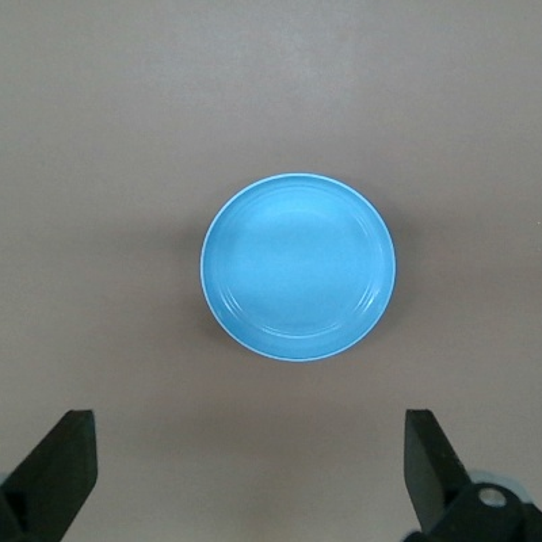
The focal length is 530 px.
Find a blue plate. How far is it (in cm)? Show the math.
Position in the image: (297, 249)
Edges: (201, 267), (394, 267)
Size in the image = 394 - 201 = 193 px
True size ≈ 19.7 cm
Depth = focal length · true size / size in the image = 530 · 19.7 / 193 = 54.1 cm
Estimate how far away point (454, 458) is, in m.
0.121
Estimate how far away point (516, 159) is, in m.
0.538
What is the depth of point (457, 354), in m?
0.573
